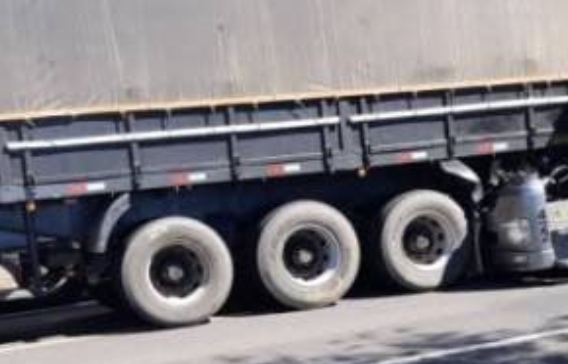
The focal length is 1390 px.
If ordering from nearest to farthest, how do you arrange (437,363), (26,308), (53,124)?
(437,363), (53,124), (26,308)

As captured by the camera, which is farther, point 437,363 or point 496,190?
point 496,190

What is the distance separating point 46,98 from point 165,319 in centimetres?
222

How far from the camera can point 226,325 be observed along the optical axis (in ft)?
41.3

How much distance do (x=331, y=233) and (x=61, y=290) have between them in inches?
128

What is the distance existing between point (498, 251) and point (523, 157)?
48.5 inches

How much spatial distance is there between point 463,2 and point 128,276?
4261 mm

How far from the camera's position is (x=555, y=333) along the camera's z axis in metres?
10.1

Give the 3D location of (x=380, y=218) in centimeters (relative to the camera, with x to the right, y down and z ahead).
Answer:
(94, 35, 1352)

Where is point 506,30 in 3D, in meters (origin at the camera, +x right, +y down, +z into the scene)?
(2.22, -1.52, 13.85)

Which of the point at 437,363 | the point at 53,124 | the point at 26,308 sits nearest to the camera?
the point at 437,363

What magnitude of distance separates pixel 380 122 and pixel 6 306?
4.91m

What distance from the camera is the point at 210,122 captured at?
1276cm

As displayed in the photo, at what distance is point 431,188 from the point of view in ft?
46.0

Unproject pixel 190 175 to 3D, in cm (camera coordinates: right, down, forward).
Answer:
(-83, -6, 1266)

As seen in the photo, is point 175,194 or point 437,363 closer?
point 437,363

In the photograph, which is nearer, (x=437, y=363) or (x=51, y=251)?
(x=437, y=363)

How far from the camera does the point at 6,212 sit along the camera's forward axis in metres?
12.4

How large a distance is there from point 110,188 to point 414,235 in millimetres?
3110

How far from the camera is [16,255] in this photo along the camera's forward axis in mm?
12580

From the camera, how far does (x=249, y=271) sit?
13192mm

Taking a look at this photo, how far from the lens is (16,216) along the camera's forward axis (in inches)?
491

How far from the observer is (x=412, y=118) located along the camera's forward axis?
44.1ft
